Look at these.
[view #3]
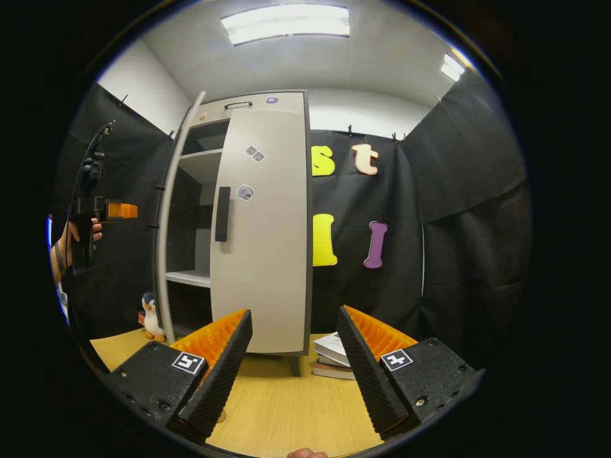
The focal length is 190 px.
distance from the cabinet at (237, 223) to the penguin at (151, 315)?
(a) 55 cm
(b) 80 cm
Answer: (a) 55 cm
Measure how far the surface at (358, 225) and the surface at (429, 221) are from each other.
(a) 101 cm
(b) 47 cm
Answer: (b) 47 cm
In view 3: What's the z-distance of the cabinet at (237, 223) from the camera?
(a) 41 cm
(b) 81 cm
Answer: (a) 41 cm
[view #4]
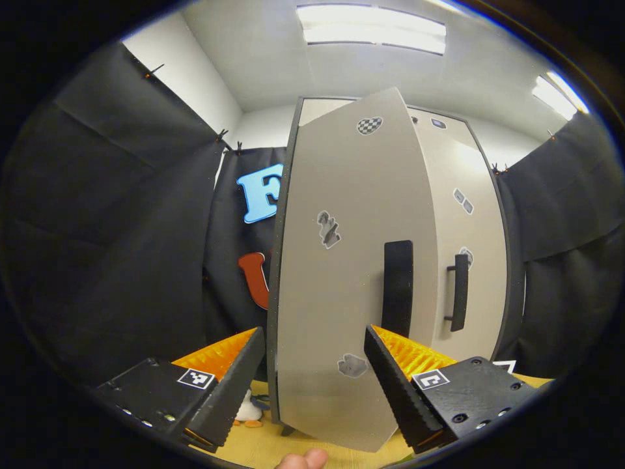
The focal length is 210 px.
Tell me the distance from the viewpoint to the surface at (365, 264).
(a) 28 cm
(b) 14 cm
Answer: (a) 28 cm
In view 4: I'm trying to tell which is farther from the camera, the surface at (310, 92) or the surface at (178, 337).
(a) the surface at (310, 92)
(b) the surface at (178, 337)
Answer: (a) the surface at (310, 92)
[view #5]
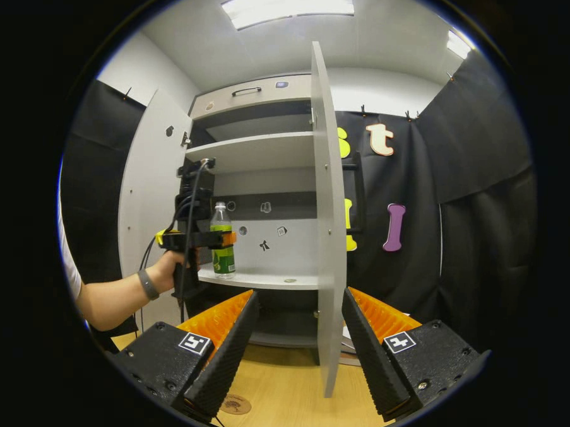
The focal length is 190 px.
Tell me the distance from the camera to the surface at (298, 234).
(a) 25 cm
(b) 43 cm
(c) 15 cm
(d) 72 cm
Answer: (d) 72 cm
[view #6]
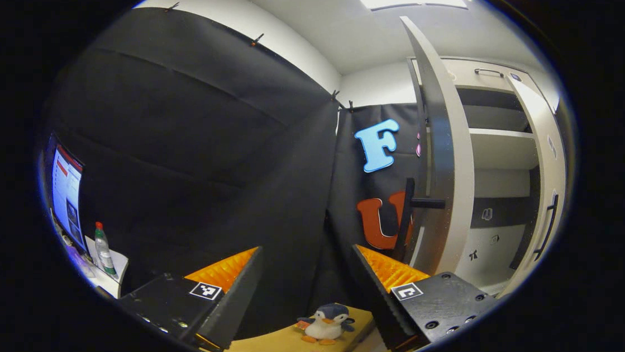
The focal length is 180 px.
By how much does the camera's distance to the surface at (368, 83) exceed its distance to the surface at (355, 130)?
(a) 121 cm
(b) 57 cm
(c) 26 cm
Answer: (c) 26 cm
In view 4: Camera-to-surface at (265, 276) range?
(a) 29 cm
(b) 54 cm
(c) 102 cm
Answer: (c) 102 cm
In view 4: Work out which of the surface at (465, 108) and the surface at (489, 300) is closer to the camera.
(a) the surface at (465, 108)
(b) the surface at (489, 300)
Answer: (b) the surface at (489, 300)
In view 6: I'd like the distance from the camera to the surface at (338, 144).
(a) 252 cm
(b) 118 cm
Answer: (b) 118 cm
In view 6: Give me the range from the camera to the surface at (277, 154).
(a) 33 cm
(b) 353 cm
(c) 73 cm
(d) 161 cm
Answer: (c) 73 cm
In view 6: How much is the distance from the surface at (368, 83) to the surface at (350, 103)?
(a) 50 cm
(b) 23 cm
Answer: (a) 50 cm
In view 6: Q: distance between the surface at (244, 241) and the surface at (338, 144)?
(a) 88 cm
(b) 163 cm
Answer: (a) 88 cm
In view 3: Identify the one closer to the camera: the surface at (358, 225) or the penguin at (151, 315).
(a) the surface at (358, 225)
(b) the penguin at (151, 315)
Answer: (b) the penguin at (151, 315)
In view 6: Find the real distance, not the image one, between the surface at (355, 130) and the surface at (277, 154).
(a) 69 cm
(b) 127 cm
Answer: (a) 69 cm
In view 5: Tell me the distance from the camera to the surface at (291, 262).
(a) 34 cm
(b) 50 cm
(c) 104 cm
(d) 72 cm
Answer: (d) 72 cm
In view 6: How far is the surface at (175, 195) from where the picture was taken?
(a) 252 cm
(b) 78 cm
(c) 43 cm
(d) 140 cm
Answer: (c) 43 cm
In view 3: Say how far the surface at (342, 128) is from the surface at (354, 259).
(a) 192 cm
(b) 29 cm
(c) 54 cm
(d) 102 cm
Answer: (d) 102 cm
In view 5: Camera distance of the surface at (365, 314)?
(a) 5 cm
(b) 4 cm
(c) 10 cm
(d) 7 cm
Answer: (c) 10 cm
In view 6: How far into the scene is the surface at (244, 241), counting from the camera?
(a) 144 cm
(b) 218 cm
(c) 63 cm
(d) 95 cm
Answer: (c) 63 cm
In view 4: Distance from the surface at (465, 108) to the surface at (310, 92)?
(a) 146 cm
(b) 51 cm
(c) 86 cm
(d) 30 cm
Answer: (a) 146 cm
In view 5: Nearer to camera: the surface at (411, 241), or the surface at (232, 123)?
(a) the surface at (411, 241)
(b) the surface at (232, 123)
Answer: (b) the surface at (232, 123)
